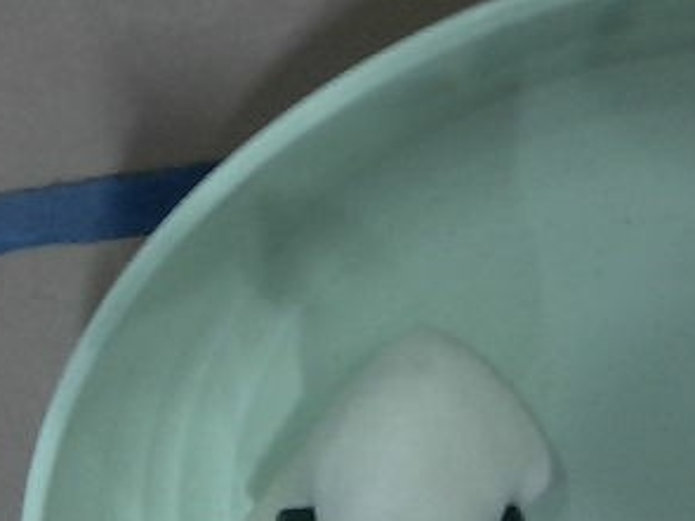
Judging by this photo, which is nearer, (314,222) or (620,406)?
(314,222)

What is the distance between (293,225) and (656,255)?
0.05m

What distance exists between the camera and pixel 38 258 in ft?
0.55

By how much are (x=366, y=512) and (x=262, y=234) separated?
3.9 centimetres

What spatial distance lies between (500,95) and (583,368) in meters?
0.05

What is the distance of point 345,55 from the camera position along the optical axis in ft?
0.50

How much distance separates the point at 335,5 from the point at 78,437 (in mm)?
69

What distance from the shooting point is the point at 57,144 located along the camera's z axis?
0.523 ft

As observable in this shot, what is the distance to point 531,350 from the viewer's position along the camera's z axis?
0.17 m

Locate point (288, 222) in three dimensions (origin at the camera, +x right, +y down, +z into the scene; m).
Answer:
(-0.008, -0.005, 0.145)

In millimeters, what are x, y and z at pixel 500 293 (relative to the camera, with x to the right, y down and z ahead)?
(22, 5, 160)

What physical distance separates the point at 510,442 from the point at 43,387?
7.6cm

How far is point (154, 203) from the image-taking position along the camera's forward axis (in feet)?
0.54

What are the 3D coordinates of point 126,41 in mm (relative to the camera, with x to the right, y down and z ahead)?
(-31, -31, 152)

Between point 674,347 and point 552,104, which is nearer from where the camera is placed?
point 552,104

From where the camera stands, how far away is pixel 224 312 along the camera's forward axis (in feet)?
0.50

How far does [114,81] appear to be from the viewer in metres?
0.15

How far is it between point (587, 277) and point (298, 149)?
0.165 ft

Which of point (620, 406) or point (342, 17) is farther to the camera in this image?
point (620, 406)

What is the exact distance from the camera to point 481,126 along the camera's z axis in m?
0.14

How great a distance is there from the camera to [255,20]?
0.15m
